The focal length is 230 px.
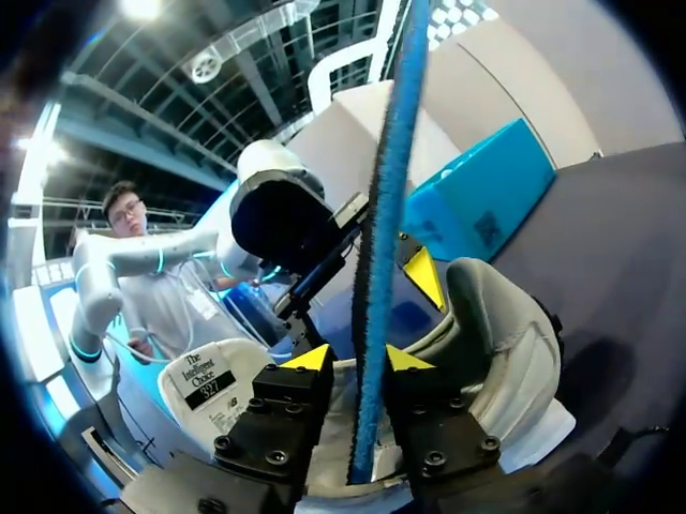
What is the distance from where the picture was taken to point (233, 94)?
3.45 metres

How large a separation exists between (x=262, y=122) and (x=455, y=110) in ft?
18.02

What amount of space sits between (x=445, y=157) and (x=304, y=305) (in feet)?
6.35

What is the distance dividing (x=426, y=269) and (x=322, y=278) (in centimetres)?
9.5

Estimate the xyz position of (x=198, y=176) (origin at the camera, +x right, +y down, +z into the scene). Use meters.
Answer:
(-4.281, -2.353, 4.636)

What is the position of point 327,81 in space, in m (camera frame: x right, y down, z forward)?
(-0.726, -4.313, 4.047)

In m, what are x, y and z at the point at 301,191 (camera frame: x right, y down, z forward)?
(-0.043, -0.055, 0.162)

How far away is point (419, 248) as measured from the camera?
0.16 metres

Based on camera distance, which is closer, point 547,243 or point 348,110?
point 547,243

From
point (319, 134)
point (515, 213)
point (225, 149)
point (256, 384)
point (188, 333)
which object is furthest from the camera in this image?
point (225, 149)

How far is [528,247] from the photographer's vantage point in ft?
0.79

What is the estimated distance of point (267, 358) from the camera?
119 mm

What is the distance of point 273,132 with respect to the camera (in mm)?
5471

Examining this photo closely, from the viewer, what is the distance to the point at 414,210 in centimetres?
39.1

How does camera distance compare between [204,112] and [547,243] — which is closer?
[547,243]

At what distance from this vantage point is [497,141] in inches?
11.19

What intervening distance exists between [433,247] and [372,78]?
259.68 inches

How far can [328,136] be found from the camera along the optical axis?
1.59 meters

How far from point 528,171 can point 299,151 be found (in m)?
1.81

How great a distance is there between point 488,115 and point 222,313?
2.40 metres

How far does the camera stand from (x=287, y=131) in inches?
216.78

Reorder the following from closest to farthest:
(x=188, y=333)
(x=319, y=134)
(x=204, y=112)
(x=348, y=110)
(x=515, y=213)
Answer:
(x=515, y=213), (x=188, y=333), (x=348, y=110), (x=319, y=134), (x=204, y=112)

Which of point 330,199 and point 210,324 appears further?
point 330,199
